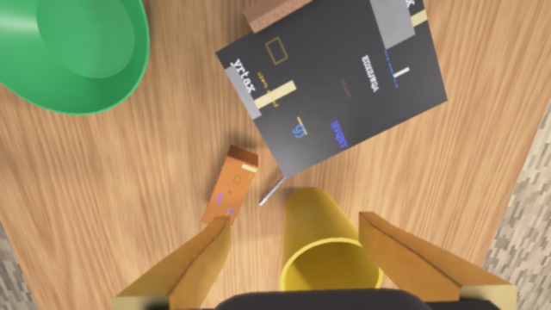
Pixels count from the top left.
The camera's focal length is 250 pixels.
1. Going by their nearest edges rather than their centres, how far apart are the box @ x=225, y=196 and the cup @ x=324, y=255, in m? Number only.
0.045
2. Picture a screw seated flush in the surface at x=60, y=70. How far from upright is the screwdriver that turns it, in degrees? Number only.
50
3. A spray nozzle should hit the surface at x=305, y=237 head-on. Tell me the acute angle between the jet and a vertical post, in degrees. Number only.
83
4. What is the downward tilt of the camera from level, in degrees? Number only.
69
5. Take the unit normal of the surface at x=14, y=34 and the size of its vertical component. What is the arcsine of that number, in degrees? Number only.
37
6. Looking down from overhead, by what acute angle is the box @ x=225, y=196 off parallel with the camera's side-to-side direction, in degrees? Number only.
67
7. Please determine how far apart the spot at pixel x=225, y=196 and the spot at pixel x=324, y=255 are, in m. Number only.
0.113
